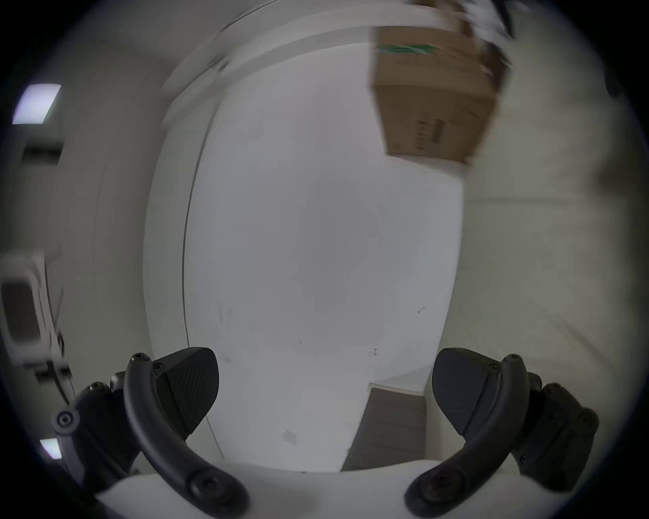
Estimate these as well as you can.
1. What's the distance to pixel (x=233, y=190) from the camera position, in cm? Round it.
About 48 cm
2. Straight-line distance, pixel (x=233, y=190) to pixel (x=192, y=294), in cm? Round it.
About 37 cm
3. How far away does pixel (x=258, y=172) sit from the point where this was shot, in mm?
About 455 mm
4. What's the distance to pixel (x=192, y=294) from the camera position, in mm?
About 544 mm
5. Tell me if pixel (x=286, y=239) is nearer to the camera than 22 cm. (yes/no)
No
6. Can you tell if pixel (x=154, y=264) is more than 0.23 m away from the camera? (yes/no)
Yes
